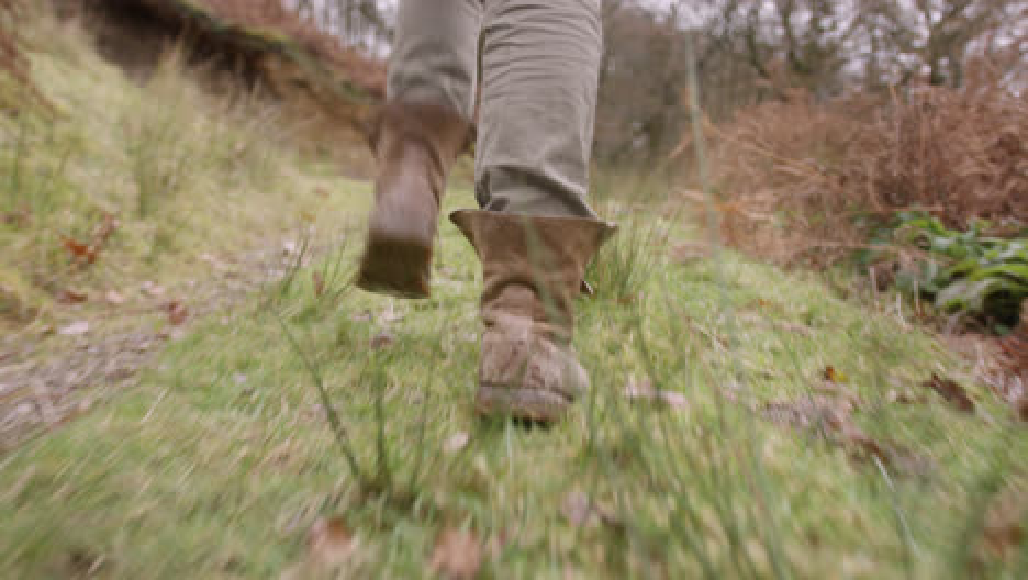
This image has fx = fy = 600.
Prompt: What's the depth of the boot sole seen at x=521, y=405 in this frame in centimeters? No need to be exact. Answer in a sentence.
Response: The depth is 53 cm.

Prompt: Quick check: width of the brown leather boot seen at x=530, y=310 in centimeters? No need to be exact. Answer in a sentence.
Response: My estimate is 9 cm.

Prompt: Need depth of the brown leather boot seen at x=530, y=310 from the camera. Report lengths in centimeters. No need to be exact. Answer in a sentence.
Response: I'd estimate 60 cm.

